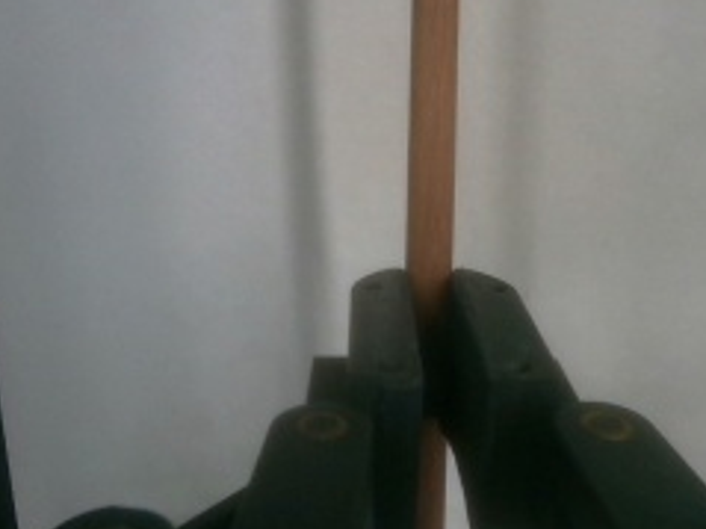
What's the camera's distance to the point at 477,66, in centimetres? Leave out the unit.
16.2
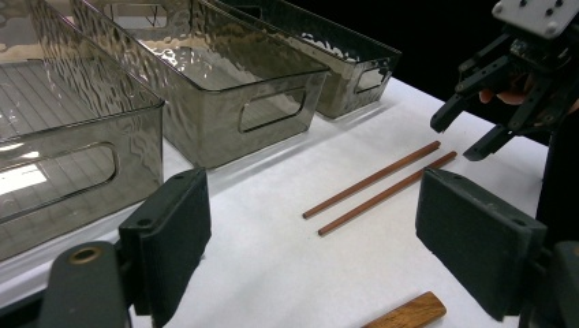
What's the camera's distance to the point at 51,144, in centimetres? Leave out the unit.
14.2
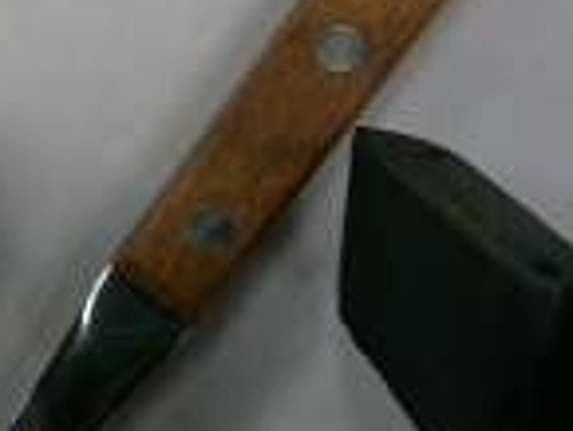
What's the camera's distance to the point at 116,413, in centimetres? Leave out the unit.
10.5
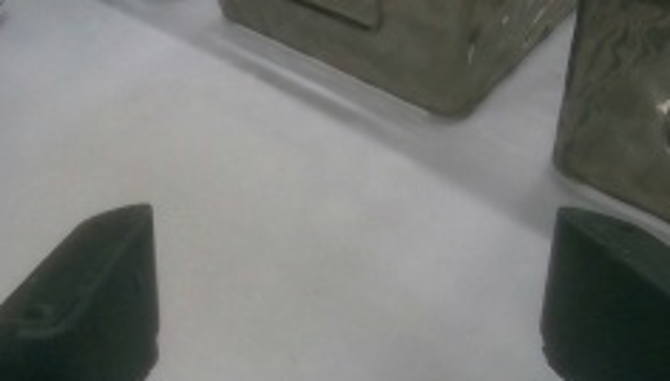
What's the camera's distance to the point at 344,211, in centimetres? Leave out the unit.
22.7
